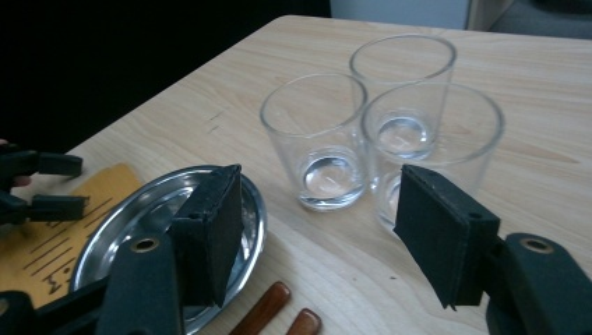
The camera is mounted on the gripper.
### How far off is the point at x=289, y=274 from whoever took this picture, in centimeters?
Around 21.3 centimeters.

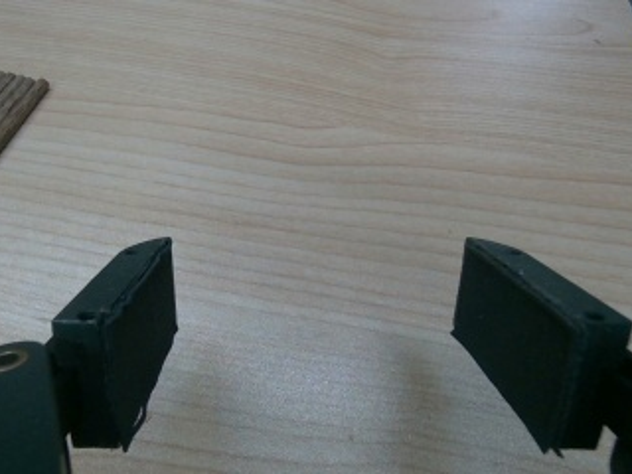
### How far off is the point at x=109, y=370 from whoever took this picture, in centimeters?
Around 6.2 centimeters.

